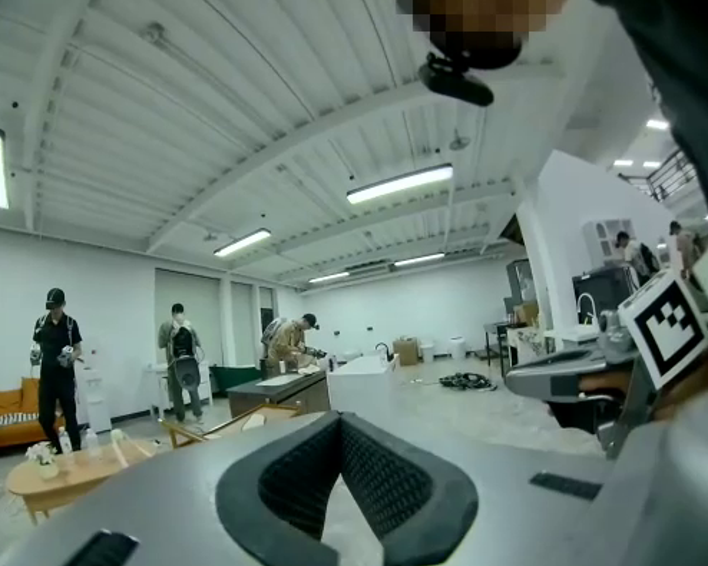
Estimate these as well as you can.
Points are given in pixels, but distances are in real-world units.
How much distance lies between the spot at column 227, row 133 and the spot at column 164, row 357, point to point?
About 3.52m.

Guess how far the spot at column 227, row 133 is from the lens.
About 1.53m.

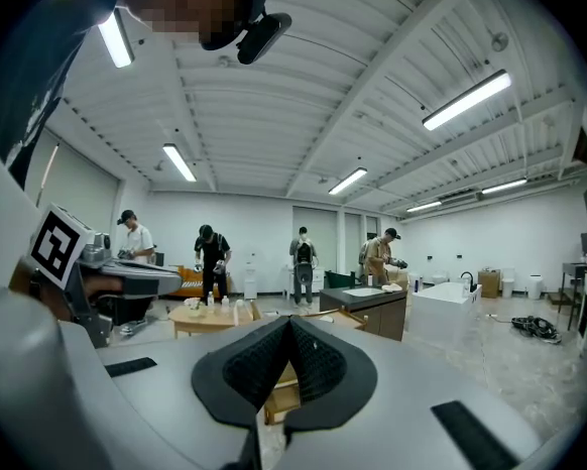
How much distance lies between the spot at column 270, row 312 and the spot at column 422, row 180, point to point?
About 4.43m.

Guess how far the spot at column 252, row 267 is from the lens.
About 3.49m.

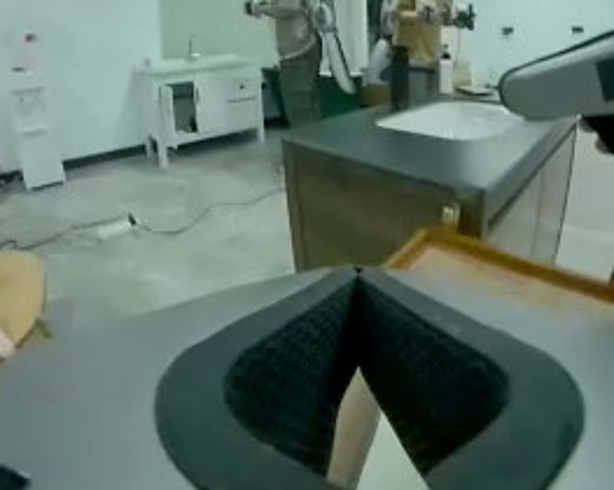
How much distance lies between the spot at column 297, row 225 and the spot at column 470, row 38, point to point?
About 4.86m.

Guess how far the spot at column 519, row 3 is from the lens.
About 3.33m.

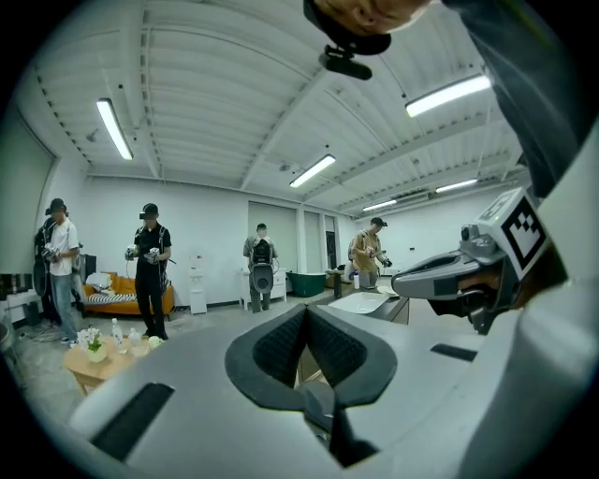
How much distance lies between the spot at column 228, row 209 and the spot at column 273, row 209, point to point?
About 1.24m.

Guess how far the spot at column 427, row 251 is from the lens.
About 3.48m.

